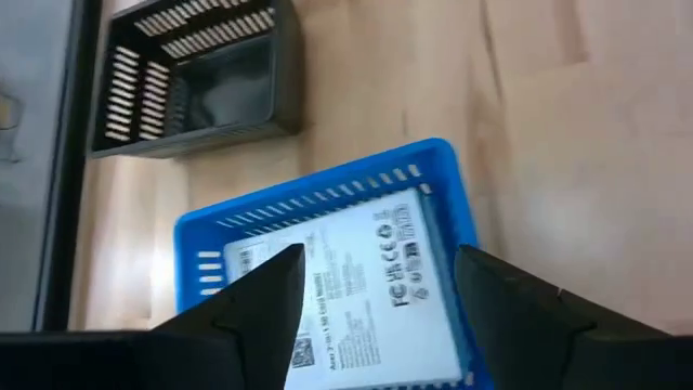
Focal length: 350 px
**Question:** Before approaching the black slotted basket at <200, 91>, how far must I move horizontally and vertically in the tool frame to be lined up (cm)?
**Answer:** Left 13.1cm and up 4.1cm.

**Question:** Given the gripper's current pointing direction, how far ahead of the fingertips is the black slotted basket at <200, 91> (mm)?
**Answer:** 197mm.

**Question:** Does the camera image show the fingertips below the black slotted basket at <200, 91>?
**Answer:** Yes.

